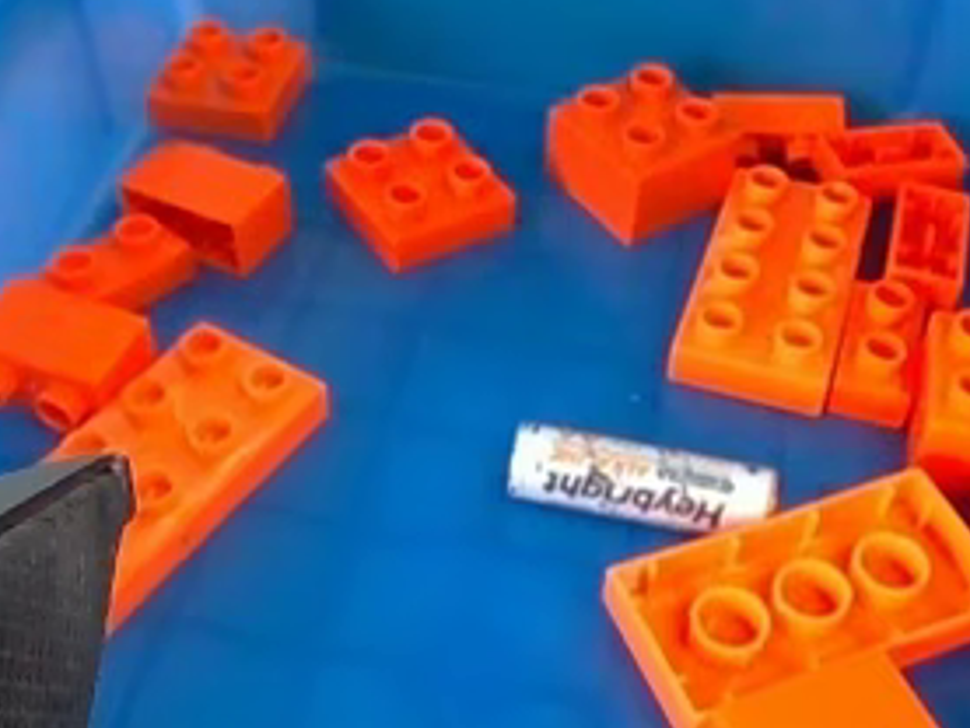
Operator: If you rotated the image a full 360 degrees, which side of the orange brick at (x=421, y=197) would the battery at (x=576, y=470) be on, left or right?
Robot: right
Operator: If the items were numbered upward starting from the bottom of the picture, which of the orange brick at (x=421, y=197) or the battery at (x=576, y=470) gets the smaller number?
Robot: the battery
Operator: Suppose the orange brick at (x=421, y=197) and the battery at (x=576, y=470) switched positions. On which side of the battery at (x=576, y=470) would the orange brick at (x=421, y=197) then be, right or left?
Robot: right
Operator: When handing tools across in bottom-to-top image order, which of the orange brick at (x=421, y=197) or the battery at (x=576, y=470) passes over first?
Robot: the battery
